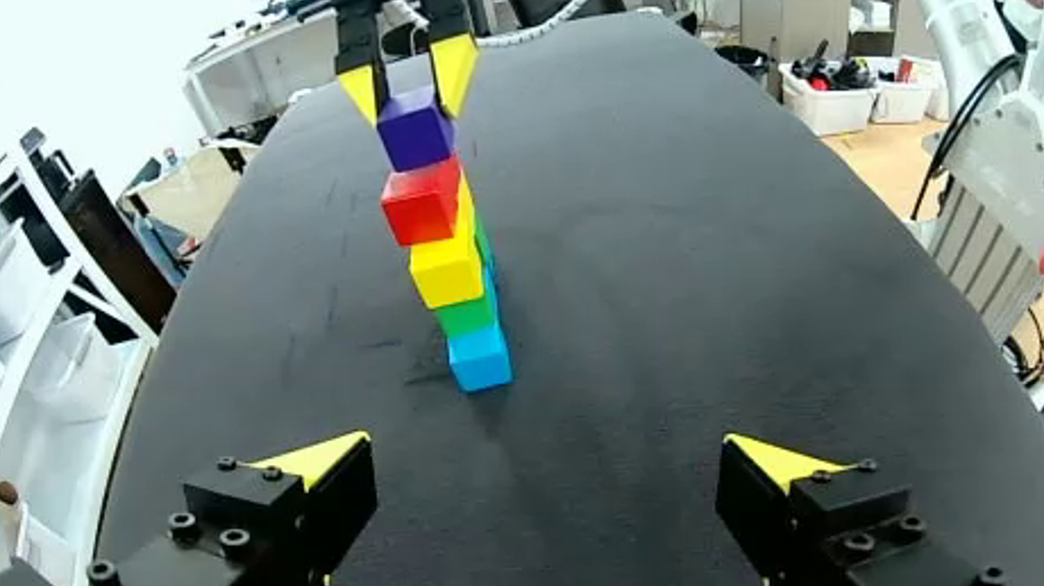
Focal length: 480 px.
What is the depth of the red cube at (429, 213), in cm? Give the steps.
True span ≈ 3.7 cm
Edges: (416, 170), (437, 240)
Span in the image = sqrt((437 - 416)^2 + (240 - 170)^2) = 73 px
Distance = focal length * true span / span in the image = 480 * 3.7 / 73 = 24.3 cm
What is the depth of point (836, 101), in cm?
161.4
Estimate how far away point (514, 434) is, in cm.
25.5
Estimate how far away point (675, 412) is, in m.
0.248
